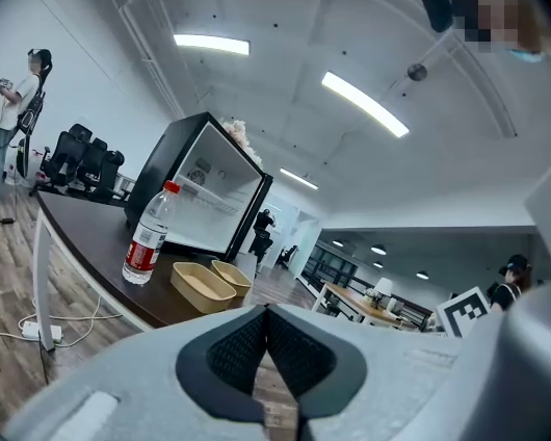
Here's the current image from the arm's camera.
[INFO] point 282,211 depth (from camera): 5.40 m.
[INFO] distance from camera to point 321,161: 4.55 m.
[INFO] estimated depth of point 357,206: 4.52 m.
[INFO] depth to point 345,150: 3.70 m.
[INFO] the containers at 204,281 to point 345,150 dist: 4.33 m.
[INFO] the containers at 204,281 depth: 0.42 m.
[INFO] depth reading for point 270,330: 0.09 m.
